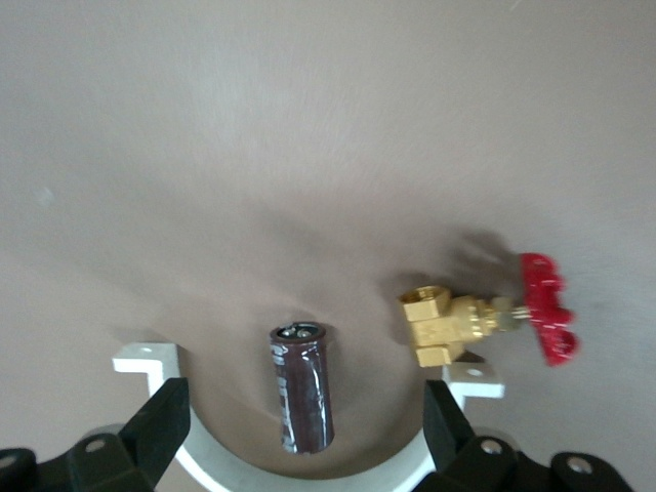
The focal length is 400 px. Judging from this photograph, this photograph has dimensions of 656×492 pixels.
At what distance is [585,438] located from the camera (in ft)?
0.70

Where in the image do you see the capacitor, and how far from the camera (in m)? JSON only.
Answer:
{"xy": [302, 387], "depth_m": 0.194}

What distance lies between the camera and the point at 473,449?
103 millimetres

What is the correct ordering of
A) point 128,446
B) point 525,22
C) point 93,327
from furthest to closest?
point 93,327 > point 525,22 > point 128,446

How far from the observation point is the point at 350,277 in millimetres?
210

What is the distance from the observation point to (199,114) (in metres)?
0.20

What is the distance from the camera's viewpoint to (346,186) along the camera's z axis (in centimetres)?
20.2

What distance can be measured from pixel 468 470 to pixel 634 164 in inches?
6.84

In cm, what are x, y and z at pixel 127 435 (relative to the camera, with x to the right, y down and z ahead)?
(-5.9, 5.4, 11.4)

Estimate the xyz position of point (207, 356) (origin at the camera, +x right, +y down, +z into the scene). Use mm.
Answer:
(-70, 60, 225)

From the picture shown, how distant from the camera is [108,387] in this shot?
9.23 inches

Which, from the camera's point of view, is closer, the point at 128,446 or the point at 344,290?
the point at 128,446

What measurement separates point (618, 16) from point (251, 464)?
299 mm

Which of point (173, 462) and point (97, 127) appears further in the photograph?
point (173, 462)

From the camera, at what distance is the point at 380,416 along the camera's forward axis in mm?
223

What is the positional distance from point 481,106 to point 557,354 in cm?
11.8

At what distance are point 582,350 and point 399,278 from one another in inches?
4.07

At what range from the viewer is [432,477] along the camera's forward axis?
0.284ft
